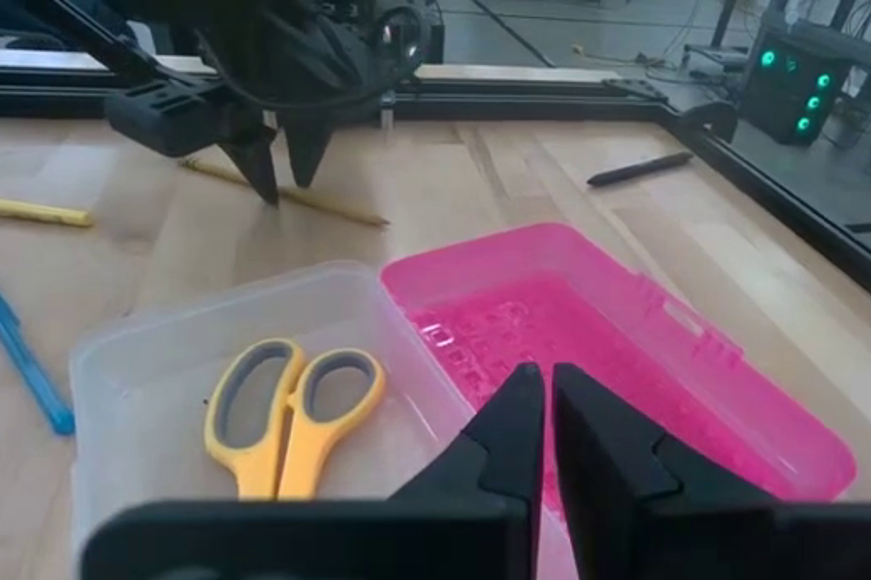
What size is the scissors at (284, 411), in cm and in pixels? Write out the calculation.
Real span ≈ 6.9 cm
Opposite edges: (236, 480), (326, 353)
Apparent span = √((326 − 236)² + (480 − 353)²) = 156 px
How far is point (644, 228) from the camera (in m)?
0.430
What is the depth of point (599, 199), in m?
0.460
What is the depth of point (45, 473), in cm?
21.5
